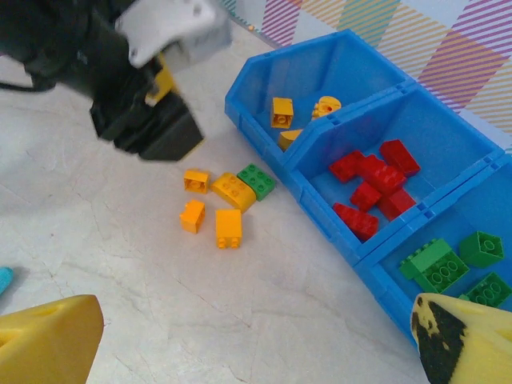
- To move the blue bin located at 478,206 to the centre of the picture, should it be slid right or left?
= left
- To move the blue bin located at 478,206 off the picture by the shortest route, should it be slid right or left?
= right
